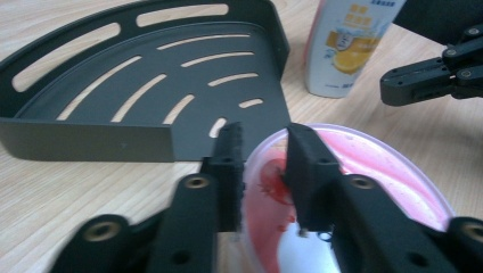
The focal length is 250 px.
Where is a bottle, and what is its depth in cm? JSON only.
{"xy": [352, 22], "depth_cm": 19.8}
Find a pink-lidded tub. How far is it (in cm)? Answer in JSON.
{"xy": [358, 156], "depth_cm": 12.0}
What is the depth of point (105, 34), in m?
0.275
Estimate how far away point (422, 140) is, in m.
0.236
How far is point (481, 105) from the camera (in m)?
0.290
